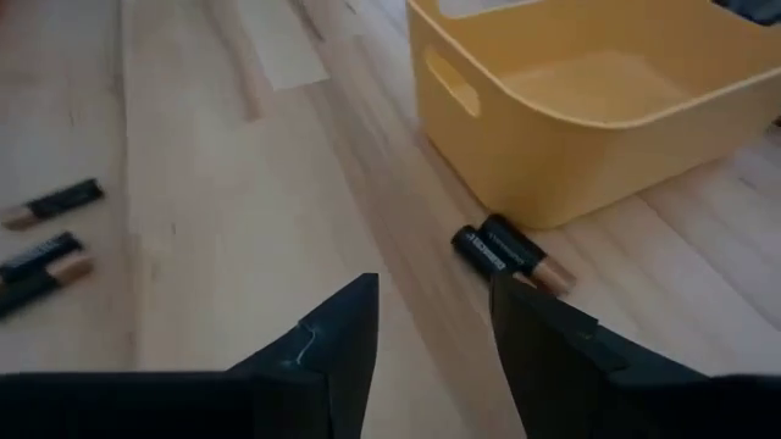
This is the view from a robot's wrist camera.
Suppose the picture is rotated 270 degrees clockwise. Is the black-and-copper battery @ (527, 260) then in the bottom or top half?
Top.
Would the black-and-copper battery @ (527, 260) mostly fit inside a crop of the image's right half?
Yes.
